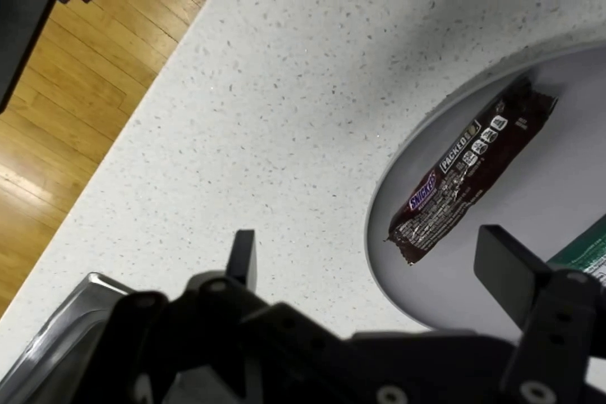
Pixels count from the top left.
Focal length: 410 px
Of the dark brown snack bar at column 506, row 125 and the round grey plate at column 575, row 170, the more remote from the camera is the round grey plate.
